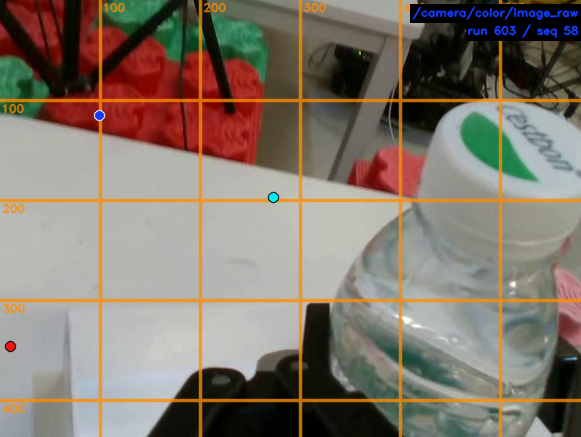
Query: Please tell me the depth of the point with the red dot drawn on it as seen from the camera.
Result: 521 millimetres
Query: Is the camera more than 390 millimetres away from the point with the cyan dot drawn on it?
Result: yes
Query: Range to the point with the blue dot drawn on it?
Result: 870 millimetres
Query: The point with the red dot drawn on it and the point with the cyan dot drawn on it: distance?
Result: 321 millimetres
